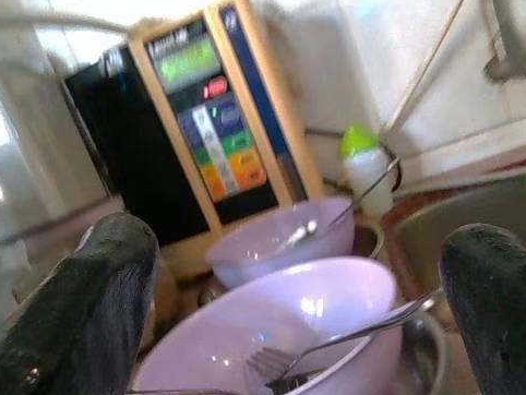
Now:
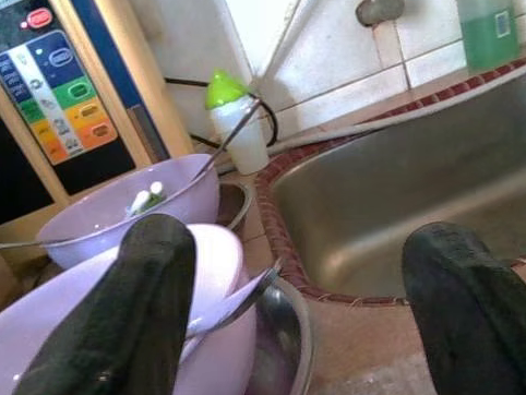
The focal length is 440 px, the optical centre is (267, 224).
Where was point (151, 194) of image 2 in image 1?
[307, 231]
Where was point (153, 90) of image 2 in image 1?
[298, 142]
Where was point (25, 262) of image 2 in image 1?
[183, 279]
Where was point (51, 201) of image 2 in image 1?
[208, 229]
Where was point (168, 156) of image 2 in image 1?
[306, 197]
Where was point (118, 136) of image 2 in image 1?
[267, 179]
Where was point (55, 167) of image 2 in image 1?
[215, 203]
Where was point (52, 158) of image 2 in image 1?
[214, 196]
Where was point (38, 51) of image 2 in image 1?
[214, 112]
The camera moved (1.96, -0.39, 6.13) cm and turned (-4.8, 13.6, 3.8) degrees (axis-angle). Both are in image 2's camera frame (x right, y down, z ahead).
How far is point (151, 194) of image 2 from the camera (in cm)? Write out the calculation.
Match in image 1: (307, 231)
Lens distortion: small
Without the rotation = (307, 231) rotated by (4.8, -13.6, -3.8) degrees = (201, 195)
Parallax in x = 201 - 151 = 50 px
Pixels from centre = 201 - 267 = -66 px
Depth = (focal length · move right - pixels from centre · move ahead) / parallax = (440 · 1.96 - (-66) · 6.13) / 50 = (862.4 - (-404.58)) / 50 = 1266.98 / 50 = 25.3 cm
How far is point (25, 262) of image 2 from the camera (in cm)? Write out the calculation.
Match in image 1: (183, 279)
Lens distortion: small
Without the rotation = (183, 279) rotated by (4.8, -13.6, -3.8) degrees = (72, 254)
Parallax in x = 72 - 25 = 47 px
Pixels from centre = 72 - 267 = -195 px
Depth = (focal length · move right - pixels from centre · move ahead) / parallax = (440 · 1.96 - (-195) · 6.13) / 47 = (862.4 - (-1195.35)) / 47 = 2057.75 / 47 = 43.8 cm
